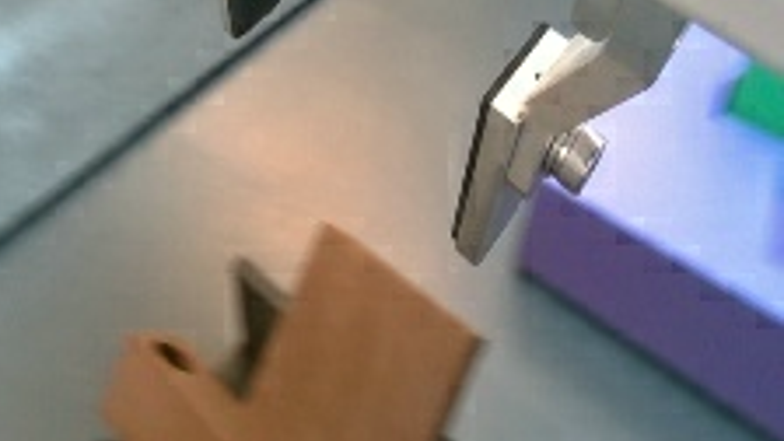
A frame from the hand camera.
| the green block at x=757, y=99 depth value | 28.3 centimeters |
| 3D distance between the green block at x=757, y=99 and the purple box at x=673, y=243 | 9.7 centimeters |
